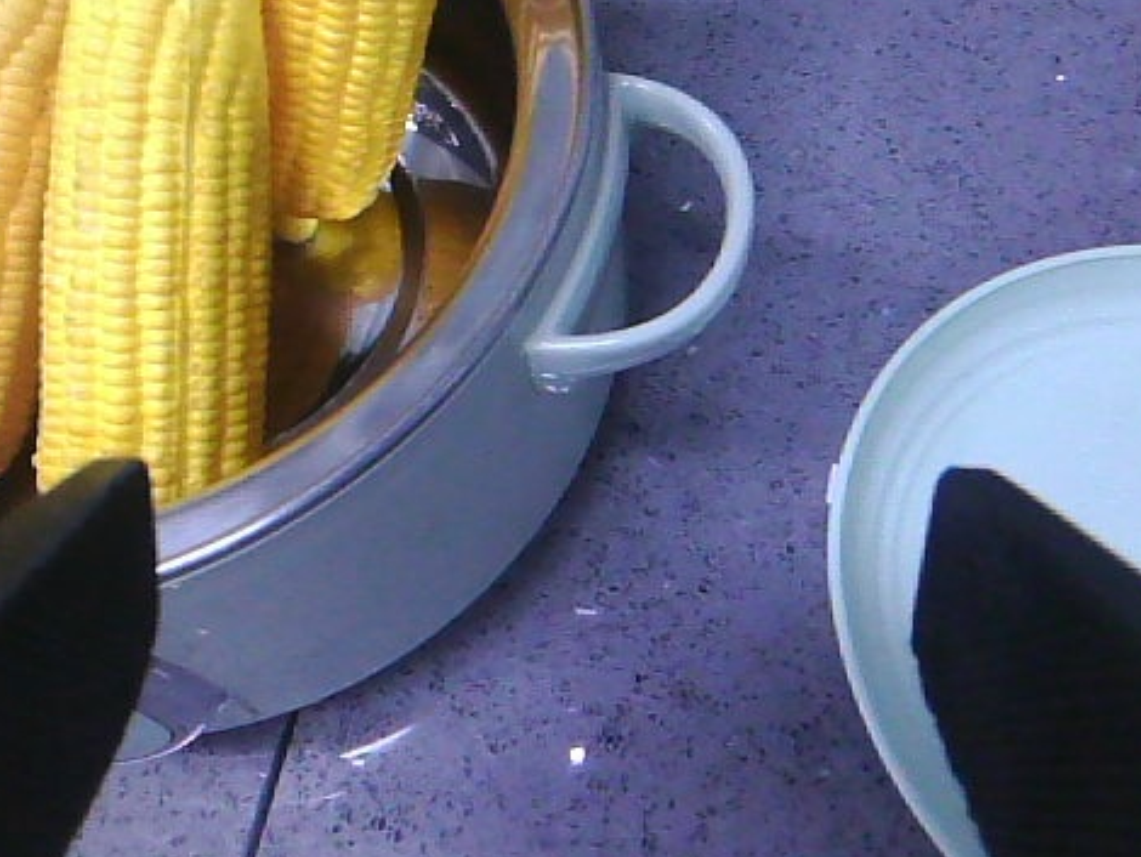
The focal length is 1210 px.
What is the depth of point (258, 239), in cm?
28.1
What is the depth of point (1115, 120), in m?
0.41
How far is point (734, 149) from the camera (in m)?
0.27
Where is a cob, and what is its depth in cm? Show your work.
Location: (159, 168)
Opposite edges: (53, 131), (267, 139)
Span in pixels = √((267 − 53)² + (139 − 131)²) = 214 px
Real span ≈ 4.6 cm
Distance = focal length × real span ÷ span in pixels = 1210 × 4.6 ÷ 214 = 26.0 cm
